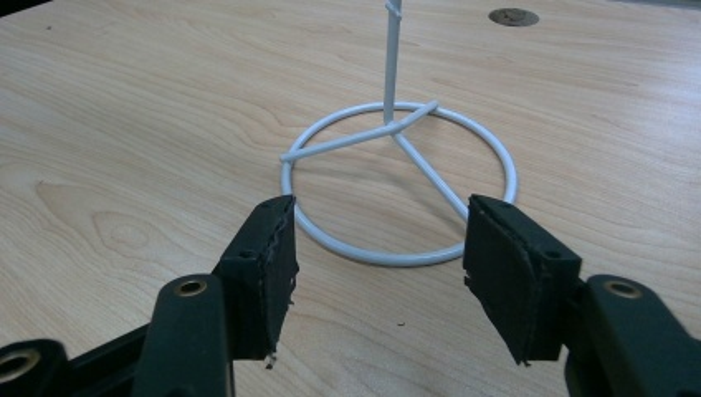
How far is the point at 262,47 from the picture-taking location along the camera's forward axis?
1.140ft

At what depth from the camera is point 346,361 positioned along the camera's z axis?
0.142 m

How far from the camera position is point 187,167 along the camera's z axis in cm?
22.9

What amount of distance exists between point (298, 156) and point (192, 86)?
0.148 m

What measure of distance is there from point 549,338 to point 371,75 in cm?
26.1

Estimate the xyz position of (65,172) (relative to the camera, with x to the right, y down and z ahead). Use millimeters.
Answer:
(-185, -16, 232)

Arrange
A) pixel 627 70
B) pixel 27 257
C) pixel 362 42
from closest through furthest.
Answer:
pixel 27 257 < pixel 627 70 < pixel 362 42

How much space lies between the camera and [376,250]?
0.585 ft

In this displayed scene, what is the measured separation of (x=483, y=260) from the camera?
92mm

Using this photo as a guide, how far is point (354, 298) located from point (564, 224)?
0.114 m

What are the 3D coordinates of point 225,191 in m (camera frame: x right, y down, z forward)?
(-0.073, -0.004, 0.212)

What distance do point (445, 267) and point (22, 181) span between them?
0.265 meters

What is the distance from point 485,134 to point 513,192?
0.171 feet

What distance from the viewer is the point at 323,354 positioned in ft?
0.475

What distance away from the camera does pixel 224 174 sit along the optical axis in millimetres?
223

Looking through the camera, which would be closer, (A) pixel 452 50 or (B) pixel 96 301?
(B) pixel 96 301

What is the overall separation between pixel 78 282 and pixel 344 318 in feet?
0.433

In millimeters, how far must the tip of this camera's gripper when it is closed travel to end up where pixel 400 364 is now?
66

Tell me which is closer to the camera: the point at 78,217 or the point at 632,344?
the point at 632,344

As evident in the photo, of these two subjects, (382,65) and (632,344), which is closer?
(632,344)

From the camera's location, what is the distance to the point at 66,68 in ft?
1.101

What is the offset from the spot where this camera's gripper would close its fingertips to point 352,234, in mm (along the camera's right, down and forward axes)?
(-7, 12, 74)

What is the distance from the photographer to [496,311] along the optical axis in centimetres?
8.6

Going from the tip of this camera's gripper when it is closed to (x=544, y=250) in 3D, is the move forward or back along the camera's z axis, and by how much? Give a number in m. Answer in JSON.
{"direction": "back", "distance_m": 0.040}

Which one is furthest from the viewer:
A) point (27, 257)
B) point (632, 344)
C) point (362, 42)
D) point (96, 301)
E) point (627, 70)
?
point (362, 42)

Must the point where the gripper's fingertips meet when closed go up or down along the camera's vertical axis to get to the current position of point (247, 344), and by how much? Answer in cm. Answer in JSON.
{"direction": "down", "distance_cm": 2.4}

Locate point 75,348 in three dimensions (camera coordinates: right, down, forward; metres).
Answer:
(-0.114, 0.062, 0.148)
